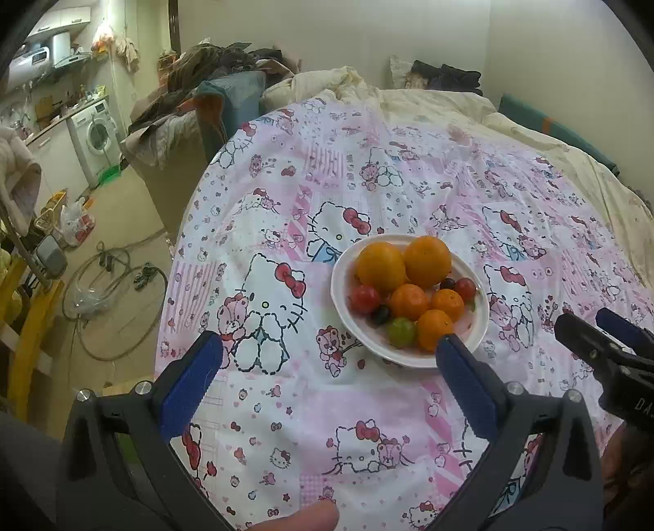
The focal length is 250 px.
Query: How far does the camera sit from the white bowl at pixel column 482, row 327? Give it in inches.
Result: 9.5 in.
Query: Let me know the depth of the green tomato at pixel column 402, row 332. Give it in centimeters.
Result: 23.8 cm.
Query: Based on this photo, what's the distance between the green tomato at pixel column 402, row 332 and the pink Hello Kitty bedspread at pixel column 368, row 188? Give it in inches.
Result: 11.1 in.
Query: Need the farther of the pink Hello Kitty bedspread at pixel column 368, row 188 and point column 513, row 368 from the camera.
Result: The pink Hello Kitty bedspread at pixel column 368, row 188.
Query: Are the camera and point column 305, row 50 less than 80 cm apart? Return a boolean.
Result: False
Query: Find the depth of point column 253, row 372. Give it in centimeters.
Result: 20.8 cm.
